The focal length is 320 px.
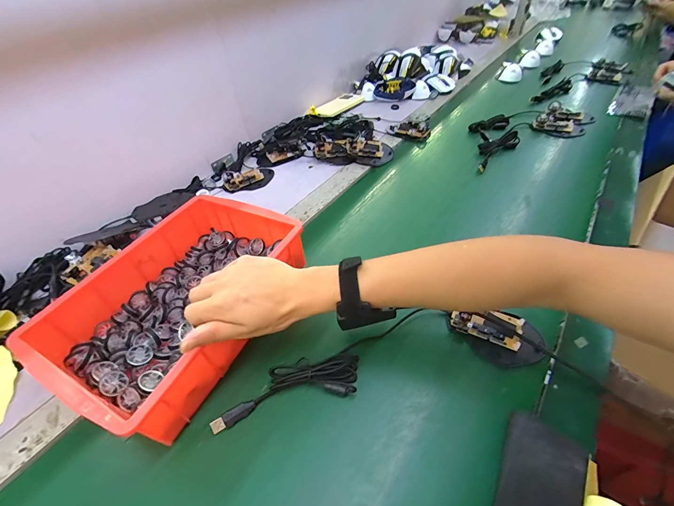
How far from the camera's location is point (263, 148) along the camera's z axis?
0.747m

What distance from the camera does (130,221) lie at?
586mm

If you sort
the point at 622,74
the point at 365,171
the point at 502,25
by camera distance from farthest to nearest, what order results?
the point at 502,25
the point at 622,74
the point at 365,171

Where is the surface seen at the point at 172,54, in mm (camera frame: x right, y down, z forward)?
(-292, -352, 563)

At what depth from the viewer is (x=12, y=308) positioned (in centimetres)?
46.0

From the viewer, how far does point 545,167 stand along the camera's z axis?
0.617m

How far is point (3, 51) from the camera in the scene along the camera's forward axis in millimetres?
422

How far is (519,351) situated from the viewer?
0.366 m

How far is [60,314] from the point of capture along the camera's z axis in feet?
1.220

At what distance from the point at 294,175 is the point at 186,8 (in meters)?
0.334

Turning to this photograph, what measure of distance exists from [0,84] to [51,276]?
0.268 meters

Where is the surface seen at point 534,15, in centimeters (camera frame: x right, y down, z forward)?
(86.2, -103.4, 138.5)

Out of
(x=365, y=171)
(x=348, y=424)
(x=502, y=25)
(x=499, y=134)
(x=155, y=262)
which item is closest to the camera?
(x=348, y=424)

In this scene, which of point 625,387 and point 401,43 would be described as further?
point 401,43

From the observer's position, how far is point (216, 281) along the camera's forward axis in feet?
1.077

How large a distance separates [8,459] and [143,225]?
355 millimetres

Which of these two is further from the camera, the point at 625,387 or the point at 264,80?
the point at 264,80

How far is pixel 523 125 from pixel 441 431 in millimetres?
711

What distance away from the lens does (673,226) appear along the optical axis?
67.8 centimetres

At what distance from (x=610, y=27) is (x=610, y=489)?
142.3 cm

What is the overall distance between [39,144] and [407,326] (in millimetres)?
601

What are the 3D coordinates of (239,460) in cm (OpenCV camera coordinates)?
(-9.8, 20.8, 32.0)
